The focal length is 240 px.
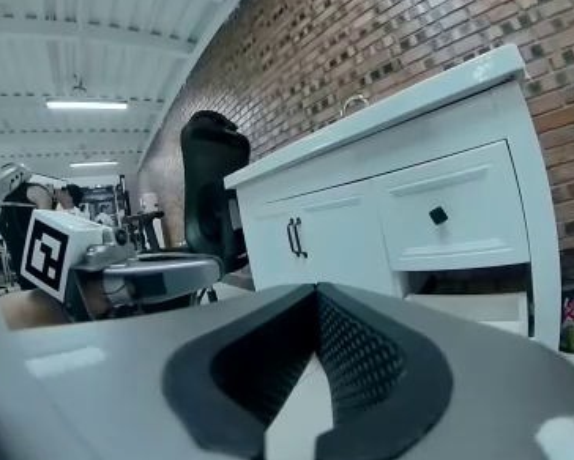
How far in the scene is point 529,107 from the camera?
1.534 ft

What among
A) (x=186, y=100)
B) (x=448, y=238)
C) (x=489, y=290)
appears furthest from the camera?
(x=186, y=100)

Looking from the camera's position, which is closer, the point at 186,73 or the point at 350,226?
the point at 350,226

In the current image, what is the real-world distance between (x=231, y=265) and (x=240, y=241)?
0.123m

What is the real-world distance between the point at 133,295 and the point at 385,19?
4.026 ft

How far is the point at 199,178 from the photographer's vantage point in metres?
1.063

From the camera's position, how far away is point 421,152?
0.405m

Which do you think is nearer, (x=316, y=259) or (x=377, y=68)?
(x=316, y=259)

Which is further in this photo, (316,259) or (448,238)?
(316,259)

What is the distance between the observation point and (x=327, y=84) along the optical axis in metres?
1.058

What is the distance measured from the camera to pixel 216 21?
5.895 feet

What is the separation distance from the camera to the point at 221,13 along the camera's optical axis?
5.570 ft

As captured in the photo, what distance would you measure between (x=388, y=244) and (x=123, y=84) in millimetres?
4611

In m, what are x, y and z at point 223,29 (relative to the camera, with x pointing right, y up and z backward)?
(-0.701, 1.919, -1.789)

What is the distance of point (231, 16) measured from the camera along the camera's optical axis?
5.393 ft

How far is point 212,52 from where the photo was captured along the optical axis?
79.83 inches

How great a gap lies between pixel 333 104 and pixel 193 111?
2.260 meters

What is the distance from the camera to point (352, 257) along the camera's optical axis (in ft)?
2.000

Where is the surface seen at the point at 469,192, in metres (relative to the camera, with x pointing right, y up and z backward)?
(0.327, 0.052, -0.354)

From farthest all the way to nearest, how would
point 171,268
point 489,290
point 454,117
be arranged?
point 489,290, point 454,117, point 171,268

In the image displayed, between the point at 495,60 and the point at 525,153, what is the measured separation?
163 millimetres

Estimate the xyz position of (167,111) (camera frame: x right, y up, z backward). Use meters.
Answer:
(-2.148, 1.964, -3.631)

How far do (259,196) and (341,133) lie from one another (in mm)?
456
